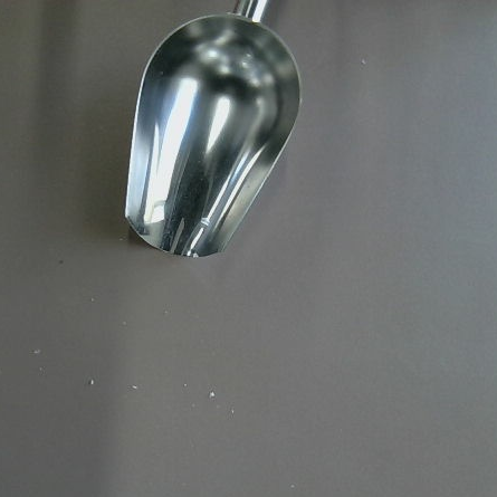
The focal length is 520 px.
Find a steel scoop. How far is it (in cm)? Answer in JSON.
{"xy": [220, 92], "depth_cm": 32.0}
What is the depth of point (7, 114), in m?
0.352
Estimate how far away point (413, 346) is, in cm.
34.2
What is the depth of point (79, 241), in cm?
34.9
